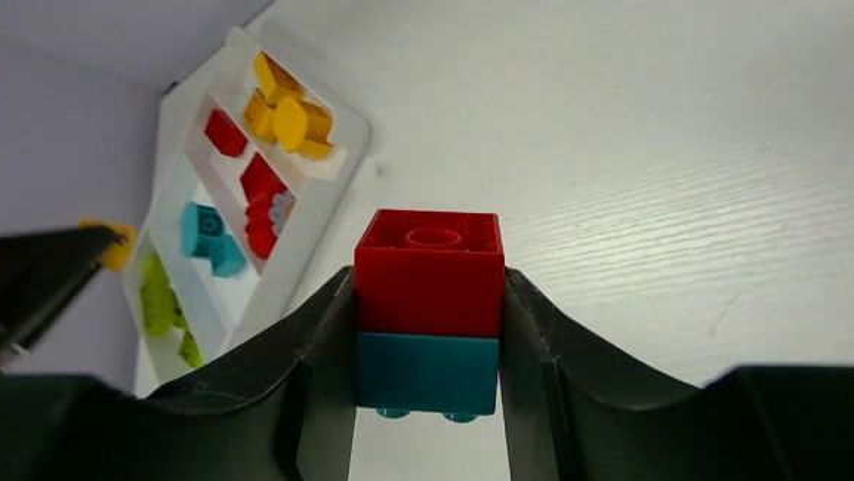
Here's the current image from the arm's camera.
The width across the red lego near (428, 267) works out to three centimetres.
